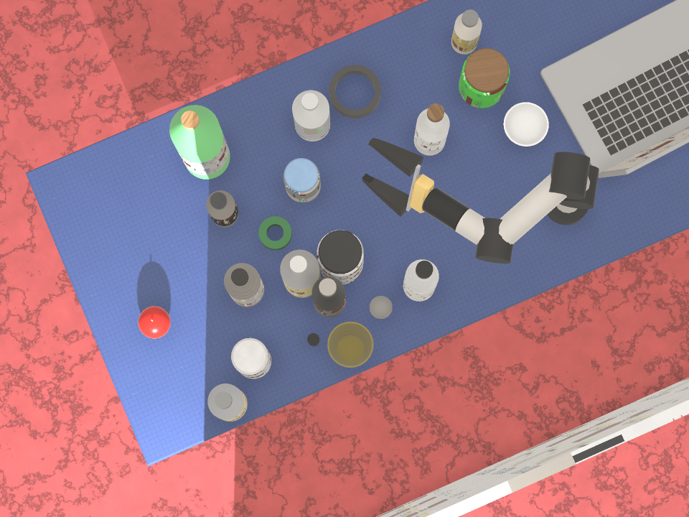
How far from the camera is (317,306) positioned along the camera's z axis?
2.810 metres

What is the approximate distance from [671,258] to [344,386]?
0.829 meters

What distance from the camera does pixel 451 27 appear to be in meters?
3.013

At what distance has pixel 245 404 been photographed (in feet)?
9.411

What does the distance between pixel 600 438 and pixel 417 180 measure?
1.931 ft

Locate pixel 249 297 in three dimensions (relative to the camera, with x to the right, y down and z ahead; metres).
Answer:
(-0.170, 0.070, 2.814)

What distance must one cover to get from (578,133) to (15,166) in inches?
57.37

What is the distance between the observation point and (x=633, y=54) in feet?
9.813

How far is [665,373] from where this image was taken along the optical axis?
12.058 feet

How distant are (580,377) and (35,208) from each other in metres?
1.348

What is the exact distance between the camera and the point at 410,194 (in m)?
2.841

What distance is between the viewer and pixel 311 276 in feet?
9.128

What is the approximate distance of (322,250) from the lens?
2.806 metres

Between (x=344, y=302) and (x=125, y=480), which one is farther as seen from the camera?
(x=125, y=480)

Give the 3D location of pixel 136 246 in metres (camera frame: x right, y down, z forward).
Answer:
(-0.391, -0.022, 2.958)

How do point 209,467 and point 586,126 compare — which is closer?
point 586,126

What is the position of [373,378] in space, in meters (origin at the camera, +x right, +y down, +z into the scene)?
(0.068, 0.279, 3.679)

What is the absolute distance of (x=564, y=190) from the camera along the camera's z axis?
2.682m

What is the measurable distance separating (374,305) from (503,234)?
297 mm

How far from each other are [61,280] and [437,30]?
1204 millimetres
